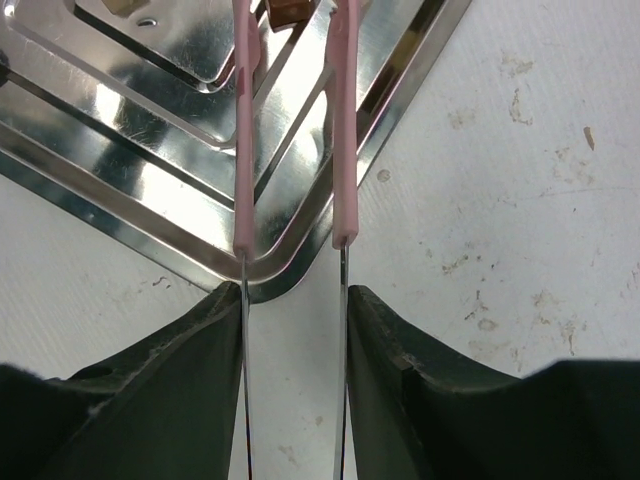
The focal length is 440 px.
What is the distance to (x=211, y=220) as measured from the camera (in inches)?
8.84

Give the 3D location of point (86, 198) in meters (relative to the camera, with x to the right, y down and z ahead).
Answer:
(-0.117, -0.021, 0.212)

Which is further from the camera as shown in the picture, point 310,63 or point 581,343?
point 581,343

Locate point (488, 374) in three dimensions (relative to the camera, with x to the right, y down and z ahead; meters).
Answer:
(0.030, 0.024, 0.077)

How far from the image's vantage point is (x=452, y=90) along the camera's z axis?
0.224 meters

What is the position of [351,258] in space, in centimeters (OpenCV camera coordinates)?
(1.6, 1.0, 23.2)

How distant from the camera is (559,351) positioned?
0.246 meters

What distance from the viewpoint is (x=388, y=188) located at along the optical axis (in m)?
0.229

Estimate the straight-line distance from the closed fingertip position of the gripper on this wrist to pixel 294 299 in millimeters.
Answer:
85

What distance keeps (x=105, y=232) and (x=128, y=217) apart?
0.013m

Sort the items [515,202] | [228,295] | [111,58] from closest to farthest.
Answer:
[228,295] < [111,58] < [515,202]

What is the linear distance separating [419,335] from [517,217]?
16.4cm

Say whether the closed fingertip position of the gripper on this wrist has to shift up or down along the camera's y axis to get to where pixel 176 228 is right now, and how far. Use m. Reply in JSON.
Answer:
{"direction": "up", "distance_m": 0.024}

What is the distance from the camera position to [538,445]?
36 mm

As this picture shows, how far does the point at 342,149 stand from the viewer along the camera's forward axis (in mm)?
146

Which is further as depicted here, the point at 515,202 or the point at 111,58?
the point at 515,202

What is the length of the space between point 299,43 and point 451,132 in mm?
90

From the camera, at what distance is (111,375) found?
0.069 m

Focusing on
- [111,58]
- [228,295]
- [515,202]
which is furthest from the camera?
[515,202]

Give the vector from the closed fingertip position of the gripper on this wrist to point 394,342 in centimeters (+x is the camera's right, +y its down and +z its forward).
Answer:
(2.5, 0.3, -5.7)

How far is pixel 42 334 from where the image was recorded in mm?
227

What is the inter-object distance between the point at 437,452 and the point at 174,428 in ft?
0.125

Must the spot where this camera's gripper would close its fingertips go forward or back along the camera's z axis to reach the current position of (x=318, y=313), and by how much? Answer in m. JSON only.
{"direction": "forward", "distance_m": 0.086}

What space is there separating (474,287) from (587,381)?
0.702 ft

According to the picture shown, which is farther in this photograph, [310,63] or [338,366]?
[338,366]

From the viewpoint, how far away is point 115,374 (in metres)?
0.069

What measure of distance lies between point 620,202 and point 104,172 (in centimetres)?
27.3
